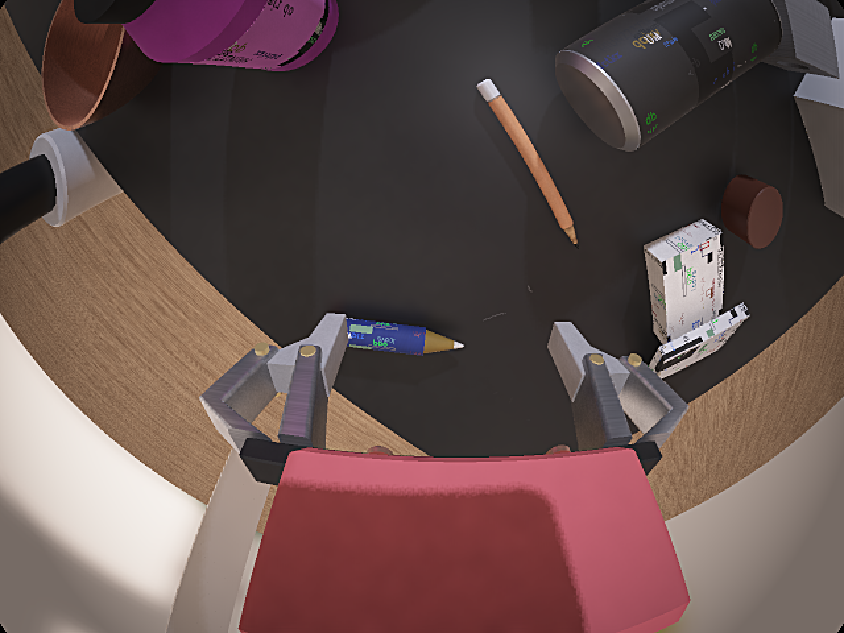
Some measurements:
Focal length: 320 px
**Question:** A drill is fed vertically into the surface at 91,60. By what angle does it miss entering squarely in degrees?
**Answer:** 65 degrees

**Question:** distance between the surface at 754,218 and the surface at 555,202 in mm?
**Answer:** 137 mm

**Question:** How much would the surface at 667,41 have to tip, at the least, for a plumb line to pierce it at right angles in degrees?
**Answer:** 23 degrees

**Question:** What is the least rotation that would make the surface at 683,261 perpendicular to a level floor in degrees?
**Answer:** 90 degrees

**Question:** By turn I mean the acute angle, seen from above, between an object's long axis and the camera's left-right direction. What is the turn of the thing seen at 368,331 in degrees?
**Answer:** 6 degrees

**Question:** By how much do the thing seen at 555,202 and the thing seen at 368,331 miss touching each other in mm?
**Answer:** 92 mm

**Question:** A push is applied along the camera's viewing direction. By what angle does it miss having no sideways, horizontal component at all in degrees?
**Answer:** 36 degrees

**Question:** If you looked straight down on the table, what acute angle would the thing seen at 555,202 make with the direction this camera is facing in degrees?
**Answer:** 41 degrees

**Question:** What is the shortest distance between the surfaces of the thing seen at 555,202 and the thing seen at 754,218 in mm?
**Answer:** 115 mm

